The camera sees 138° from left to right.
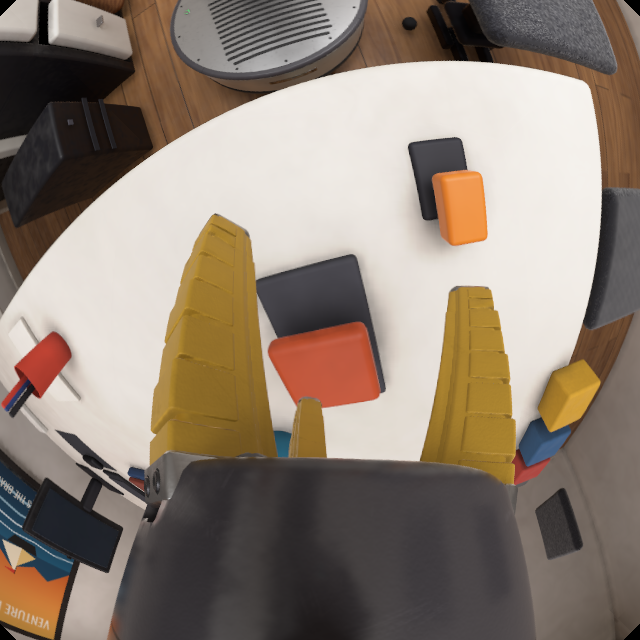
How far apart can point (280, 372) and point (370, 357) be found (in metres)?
0.082

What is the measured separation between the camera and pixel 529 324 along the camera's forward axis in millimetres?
257

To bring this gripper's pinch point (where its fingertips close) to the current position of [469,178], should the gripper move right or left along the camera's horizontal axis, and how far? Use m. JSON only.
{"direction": "right", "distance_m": 0.096}

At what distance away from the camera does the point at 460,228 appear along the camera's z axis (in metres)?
0.167

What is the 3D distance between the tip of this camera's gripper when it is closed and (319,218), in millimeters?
118

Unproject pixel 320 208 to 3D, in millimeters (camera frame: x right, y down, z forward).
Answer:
(0, -94, 210)

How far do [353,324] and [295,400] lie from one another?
0.333 feet

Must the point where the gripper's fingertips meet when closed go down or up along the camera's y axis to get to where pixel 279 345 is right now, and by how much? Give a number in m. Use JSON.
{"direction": "down", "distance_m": 0.021}

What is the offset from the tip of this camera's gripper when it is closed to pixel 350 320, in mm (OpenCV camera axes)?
(21, -1, 122)

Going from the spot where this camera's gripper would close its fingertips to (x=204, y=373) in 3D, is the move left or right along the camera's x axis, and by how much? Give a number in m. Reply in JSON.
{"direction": "left", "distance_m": 0.032}

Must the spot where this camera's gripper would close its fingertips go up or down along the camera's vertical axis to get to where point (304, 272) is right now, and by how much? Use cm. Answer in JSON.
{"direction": "up", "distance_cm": 4.4}

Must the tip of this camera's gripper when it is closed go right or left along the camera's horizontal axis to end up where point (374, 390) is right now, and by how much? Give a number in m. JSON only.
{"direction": "right", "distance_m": 0.044}

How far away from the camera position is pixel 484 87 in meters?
0.132

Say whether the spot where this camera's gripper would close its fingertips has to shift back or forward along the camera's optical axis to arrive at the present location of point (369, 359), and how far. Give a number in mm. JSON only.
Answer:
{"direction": "forward", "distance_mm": 89}

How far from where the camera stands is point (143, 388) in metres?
0.367

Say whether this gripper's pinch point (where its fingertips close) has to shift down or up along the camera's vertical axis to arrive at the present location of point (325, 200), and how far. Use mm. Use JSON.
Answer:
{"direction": "up", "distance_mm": 101}

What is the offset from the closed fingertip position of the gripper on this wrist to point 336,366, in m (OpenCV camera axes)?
(0.006, 0.039, 0.093)

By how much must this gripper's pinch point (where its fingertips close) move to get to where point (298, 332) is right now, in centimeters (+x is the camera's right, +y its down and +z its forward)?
(-3.0, 1.1, 13.3)

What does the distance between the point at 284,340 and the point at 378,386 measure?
0.100 m

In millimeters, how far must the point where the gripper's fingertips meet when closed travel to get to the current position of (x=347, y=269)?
105
